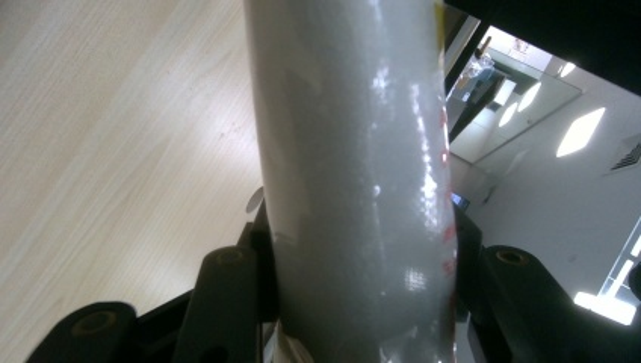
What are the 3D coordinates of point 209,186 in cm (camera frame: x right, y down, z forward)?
(-12.4, 0.6, 36.9)

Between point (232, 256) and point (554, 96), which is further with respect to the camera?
point (554, 96)

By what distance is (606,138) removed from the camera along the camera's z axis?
2789 mm

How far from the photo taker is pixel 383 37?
0.06m

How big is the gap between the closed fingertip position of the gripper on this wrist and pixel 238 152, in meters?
0.29

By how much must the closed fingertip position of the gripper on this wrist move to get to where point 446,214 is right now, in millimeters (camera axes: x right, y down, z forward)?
(19, 1, -41)

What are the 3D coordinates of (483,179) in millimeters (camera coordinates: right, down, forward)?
(1942, -26, 3897)

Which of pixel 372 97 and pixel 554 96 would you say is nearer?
pixel 372 97

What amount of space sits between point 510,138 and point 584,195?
3.761ft

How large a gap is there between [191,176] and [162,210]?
0.04 meters

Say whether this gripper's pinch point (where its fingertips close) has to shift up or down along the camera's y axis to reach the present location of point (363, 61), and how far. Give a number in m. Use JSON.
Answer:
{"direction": "up", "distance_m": 0.029}

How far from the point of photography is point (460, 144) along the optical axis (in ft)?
12.79

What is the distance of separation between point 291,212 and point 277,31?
0.04 metres

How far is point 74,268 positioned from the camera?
24.8 centimetres

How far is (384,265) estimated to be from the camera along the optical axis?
0.07 meters

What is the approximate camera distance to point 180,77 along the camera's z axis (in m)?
0.24

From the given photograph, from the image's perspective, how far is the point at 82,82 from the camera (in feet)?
0.57

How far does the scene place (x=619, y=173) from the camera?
8.452 feet

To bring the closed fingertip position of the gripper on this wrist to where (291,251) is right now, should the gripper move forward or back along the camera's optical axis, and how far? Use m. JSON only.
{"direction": "back", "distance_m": 0.042}

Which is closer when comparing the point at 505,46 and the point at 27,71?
the point at 27,71

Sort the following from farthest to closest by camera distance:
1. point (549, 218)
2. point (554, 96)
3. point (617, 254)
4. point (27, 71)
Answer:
point (554, 96)
point (549, 218)
point (617, 254)
point (27, 71)

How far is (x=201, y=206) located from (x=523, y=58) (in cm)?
410.1

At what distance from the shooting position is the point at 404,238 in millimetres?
68

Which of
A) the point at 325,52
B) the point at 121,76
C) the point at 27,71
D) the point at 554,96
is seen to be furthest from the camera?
the point at 554,96

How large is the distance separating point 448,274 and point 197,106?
253mm

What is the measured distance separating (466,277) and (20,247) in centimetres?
24.7

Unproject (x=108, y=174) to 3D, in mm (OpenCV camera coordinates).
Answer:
(-147, -5, 226)
